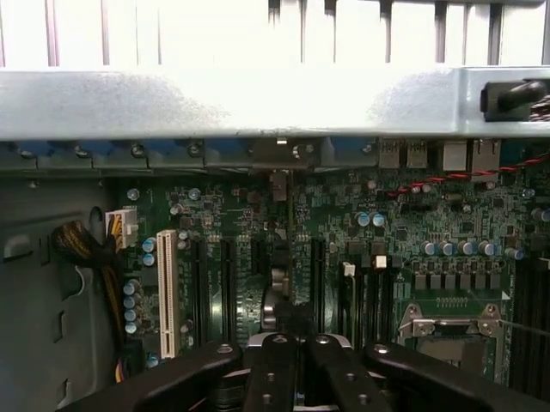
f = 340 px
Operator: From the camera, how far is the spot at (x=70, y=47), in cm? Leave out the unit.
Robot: 23.8
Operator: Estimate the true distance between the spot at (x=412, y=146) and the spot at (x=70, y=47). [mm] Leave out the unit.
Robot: 246
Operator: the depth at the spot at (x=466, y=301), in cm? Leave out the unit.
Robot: 23.7
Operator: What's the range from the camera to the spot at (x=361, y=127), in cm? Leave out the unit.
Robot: 7.9
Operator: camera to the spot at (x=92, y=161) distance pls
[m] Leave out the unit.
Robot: 0.121
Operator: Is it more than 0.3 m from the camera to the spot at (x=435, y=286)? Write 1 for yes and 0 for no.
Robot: 0
